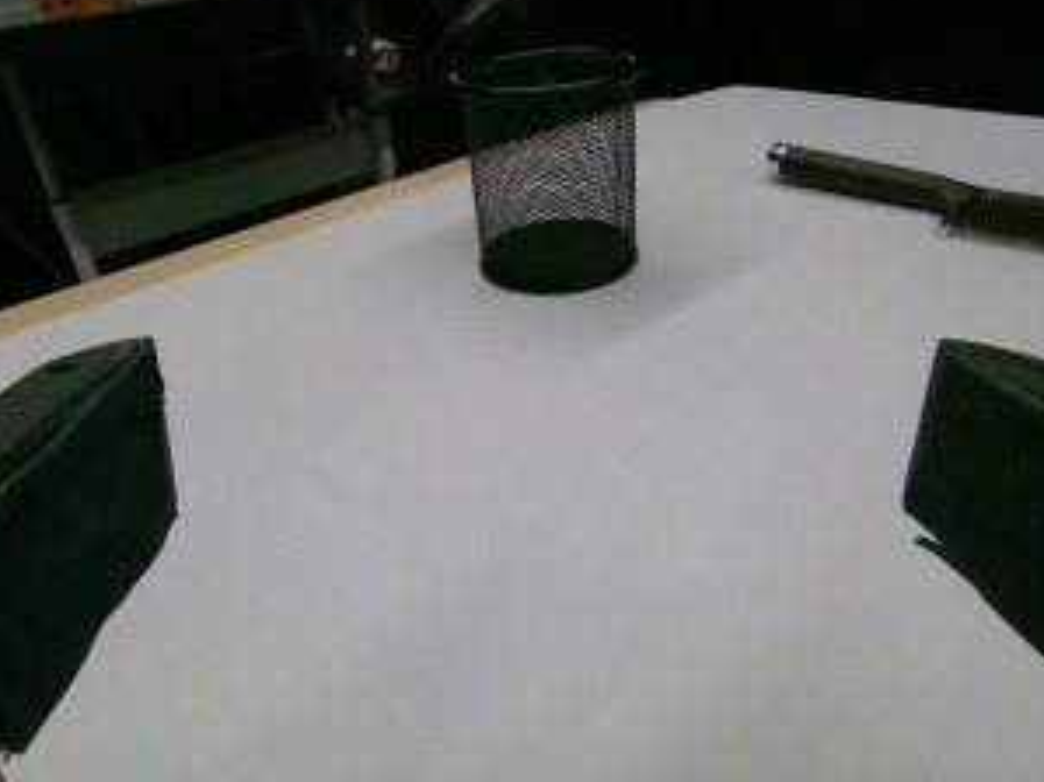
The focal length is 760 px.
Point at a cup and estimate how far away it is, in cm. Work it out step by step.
Pixel: (549, 169)
Opposite edges: (544, 50), (544, 291)
Apparent size = 291 - 50 = 241 px
Real size: about 11.8 cm
Depth = focal length * real size / apparent size = 760 * 11.8 / 241 = 37.2 cm
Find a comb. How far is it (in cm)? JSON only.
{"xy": [1021, 214], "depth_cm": 37.2}
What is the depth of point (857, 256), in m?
0.375
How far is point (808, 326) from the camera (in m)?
0.325
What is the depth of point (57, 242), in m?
1.701
